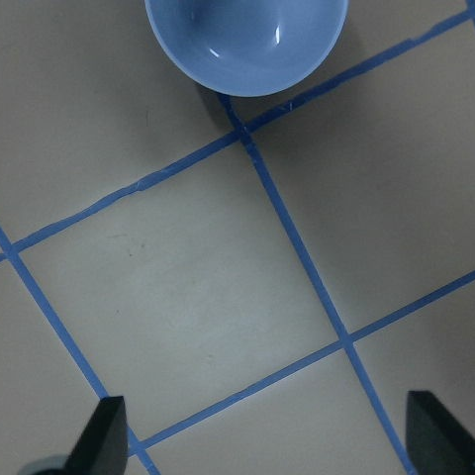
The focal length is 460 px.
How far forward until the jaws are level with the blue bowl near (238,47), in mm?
259 millimetres
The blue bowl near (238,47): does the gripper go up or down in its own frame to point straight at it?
up
